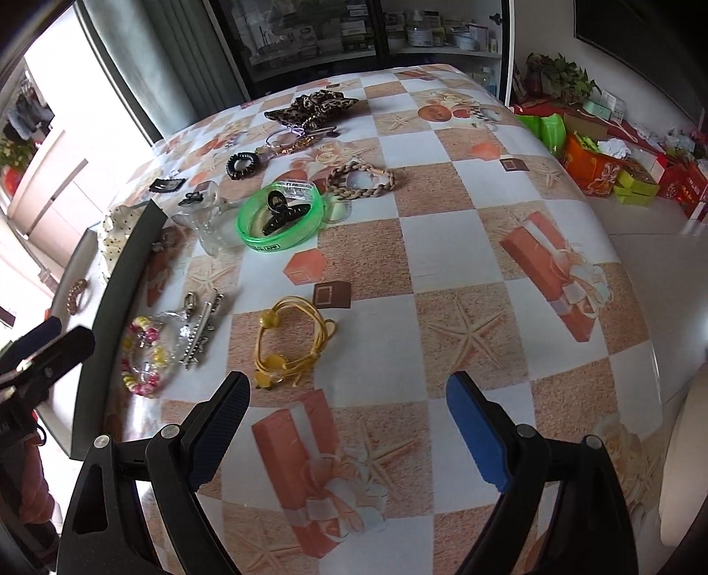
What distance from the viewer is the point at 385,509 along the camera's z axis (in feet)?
0.37

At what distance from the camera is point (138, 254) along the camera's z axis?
8.78 inches

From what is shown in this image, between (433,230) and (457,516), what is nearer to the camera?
(457,516)

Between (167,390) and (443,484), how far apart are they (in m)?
0.20

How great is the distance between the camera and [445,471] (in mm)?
116

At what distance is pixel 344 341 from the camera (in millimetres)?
162

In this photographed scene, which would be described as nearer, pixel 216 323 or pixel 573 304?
pixel 573 304

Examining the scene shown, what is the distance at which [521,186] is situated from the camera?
183 millimetres

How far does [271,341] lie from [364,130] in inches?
10.06

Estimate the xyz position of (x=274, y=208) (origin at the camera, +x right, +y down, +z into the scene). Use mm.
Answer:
(-59, -76, 205)

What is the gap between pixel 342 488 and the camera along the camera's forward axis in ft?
0.40

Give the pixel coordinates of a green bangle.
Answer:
(283, 240)

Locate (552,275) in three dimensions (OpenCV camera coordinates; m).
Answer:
(0.140, -0.018, 0.146)

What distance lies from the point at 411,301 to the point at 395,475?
0.10 metres

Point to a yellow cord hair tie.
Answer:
(292, 341)

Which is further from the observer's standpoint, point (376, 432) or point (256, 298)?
point (256, 298)

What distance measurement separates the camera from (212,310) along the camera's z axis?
188 millimetres

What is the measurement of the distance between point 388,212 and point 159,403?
236mm

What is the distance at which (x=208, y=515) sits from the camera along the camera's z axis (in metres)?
0.12
